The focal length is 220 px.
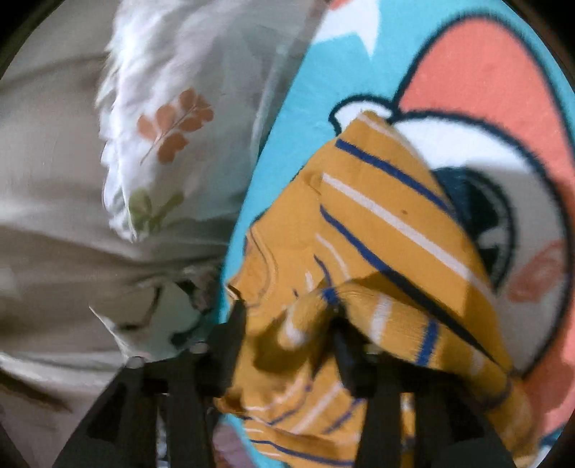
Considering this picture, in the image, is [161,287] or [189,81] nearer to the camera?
[189,81]

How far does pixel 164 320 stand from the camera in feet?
1.140

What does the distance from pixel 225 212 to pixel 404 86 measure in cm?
28.0

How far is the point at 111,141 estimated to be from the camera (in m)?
0.164

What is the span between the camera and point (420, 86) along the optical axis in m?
0.087

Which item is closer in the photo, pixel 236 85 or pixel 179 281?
pixel 236 85

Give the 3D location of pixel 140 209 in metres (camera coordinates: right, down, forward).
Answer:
(-0.171, -0.045, 0.220)

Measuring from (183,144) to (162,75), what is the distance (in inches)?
2.99

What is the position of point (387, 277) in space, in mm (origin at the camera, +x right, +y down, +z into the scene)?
(46, 13, 89)

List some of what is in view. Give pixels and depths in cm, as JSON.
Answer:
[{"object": "pillow", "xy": [158, 126], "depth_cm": 15.6}]

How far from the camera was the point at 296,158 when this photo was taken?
19.5 centimetres

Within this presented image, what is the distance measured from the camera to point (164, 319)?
13.63 inches

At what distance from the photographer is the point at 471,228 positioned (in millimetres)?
79

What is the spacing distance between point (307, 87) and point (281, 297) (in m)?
0.206

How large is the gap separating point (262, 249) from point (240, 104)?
152 mm

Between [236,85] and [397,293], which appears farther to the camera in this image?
[236,85]

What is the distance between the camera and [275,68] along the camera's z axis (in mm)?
162

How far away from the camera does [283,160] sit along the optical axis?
0.211m
